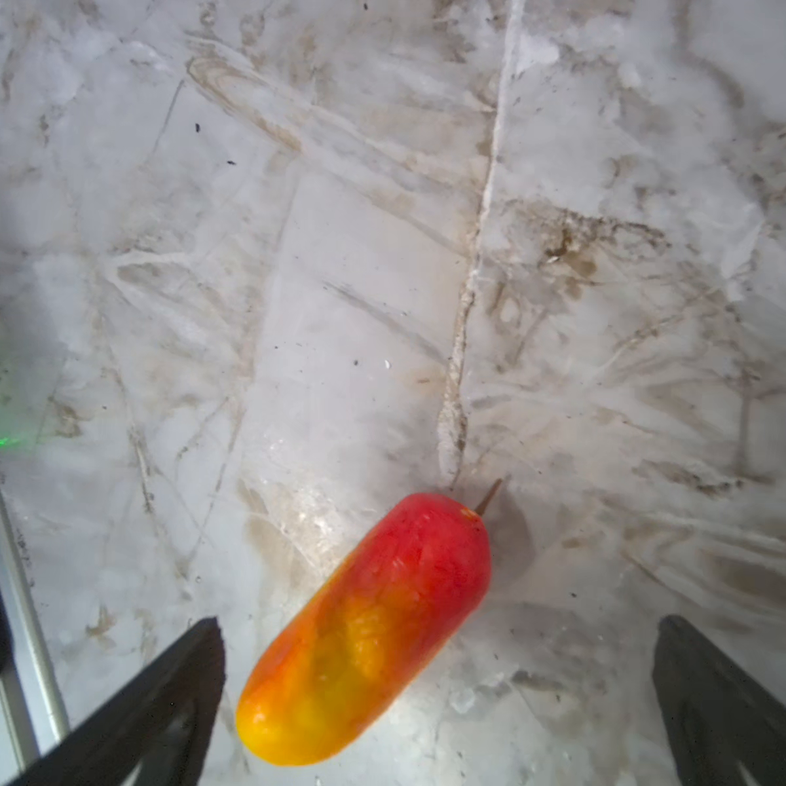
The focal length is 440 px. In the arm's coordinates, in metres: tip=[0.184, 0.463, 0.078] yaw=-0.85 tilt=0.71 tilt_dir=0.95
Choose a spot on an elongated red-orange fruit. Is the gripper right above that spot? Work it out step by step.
Elongated red-orange fruit: at (395, 598)
Spot straight below the gripper: (455, 609)
Gap right in the picture ≈ -0.015 m
Gap up in the picture ≈ 0.003 m
Picture right, in the arm's axes = (cos(yaw), sin(yaw)) = (cos(-0.85), sin(-0.85)) = (0.660, -0.751)
Picture up, in the arm's axes = (-sin(yaw), cos(yaw)) = (0.751, 0.660)
Move = gap right * picture right + gap up * picture up = -0.015 * (0.660, -0.751) + 0.003 * (0.751, 0.660) = (-0.008, 0.013) m
Goal = tip + move = (0.184, 0.463) + (-0.008, 0.013) = (0.176, 0.476) m
Distance to move = sqrt((-0.008)^2 + 0.013^2) = 0.015 m
Lined up (within 0.02 m)? 0.015 < 0.02, so yes
